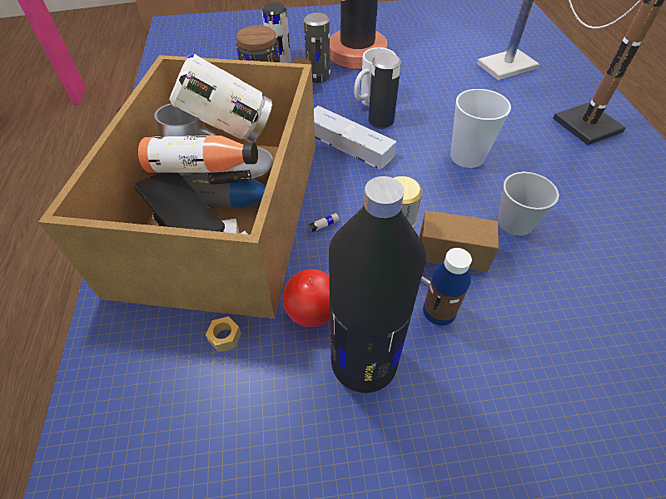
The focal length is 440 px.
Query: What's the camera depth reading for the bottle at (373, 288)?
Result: 36.9 centimeters
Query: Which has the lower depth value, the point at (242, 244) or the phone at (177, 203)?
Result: The point at (242, 244)
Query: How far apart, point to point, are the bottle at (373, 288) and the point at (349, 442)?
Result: 24.5 centimeters
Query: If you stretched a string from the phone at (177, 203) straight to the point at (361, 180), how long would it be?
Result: 32.4 centimeters
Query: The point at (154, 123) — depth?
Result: 72.4 centimeters
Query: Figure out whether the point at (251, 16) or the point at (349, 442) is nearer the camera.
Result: The point at (349, 442)
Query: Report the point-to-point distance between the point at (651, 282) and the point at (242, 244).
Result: 60.0 centimeters
